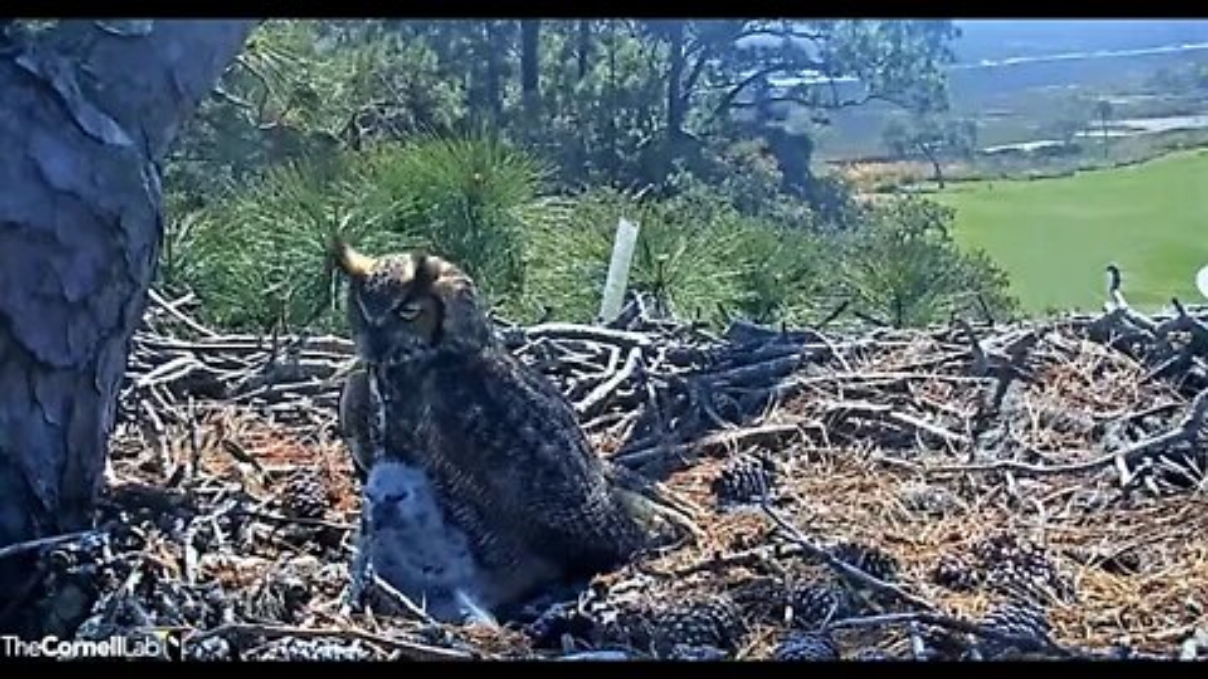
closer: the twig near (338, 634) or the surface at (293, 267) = The twig near (338, 634)
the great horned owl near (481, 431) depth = 2.51 m
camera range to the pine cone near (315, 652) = 2.06 m
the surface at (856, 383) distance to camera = 3.20 m
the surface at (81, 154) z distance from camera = 2.30 m
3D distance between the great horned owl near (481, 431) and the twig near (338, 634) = 0.47 m
